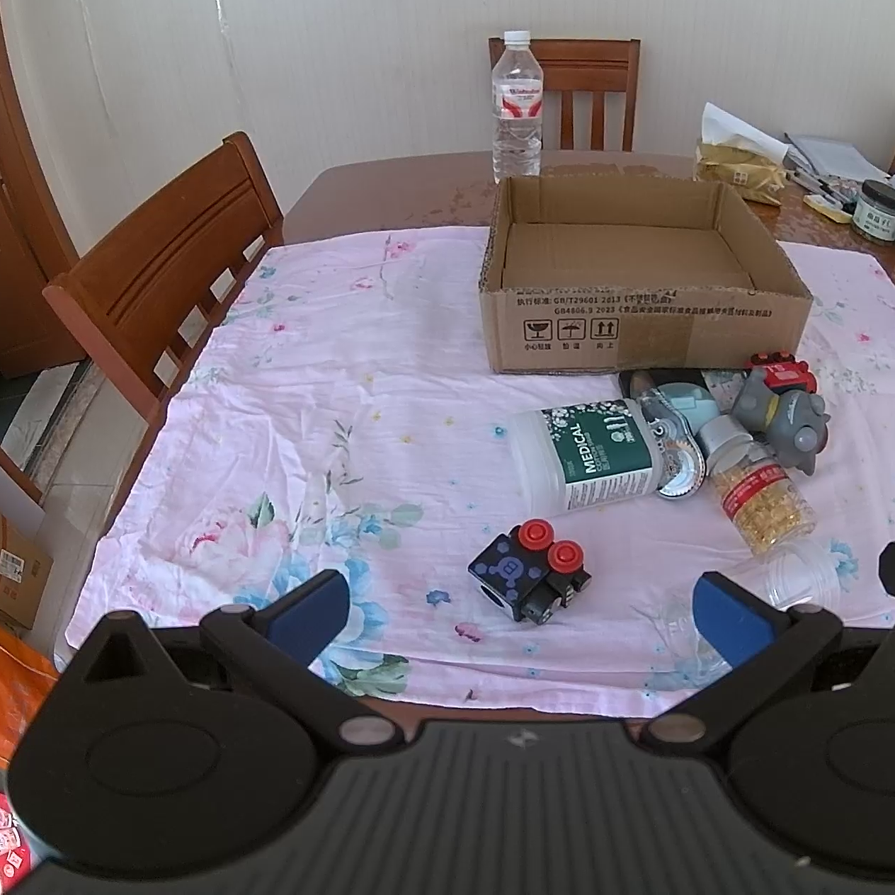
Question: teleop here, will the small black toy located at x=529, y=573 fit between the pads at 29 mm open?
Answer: no

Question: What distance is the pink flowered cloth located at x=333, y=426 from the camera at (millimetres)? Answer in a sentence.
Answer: Looking through the camera, the pink flowered cloth located at x=333, y=426 is about 373 mm away.

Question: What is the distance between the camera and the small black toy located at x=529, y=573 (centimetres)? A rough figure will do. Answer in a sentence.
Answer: Looking through the camera, the small black toy located at x=529, y=573 is about 27 cm away.

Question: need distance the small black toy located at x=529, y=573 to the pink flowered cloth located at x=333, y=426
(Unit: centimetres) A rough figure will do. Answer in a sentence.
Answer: The distance separating the small black toy located at x=529, y=573 and the pink flowered cloth located at x=333, y=426 is roughly 19 cm.

